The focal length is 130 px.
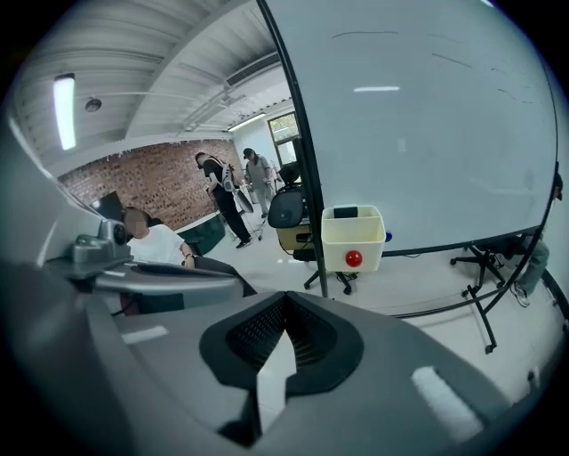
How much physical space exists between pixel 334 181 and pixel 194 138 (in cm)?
419.0

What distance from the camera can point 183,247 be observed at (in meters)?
1.019

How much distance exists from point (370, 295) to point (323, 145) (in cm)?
116.4

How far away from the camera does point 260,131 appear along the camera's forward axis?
11.452ft

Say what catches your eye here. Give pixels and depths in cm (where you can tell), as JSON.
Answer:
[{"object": "eraser", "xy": [346, 212], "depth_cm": 27.7}, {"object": "box", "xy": [353, 240]}]

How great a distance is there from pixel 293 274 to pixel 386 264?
947 millimetres

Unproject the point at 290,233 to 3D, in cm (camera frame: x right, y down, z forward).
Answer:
(3.5, 5.5, 93.6)

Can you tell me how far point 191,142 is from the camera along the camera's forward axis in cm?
276.0

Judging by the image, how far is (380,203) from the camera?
0.264 meters

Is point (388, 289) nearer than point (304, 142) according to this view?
No

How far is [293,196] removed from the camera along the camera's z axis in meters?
0.859

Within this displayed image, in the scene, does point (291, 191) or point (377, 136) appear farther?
point (291, 191)

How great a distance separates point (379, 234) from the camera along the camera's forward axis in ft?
0.769

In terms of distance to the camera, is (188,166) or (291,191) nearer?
(291,191)

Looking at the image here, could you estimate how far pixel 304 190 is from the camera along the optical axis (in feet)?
0.977

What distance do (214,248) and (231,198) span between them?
1176 mm

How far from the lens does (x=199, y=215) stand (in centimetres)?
303.8

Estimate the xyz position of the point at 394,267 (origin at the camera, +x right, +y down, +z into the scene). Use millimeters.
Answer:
(1016, 388, 1020)
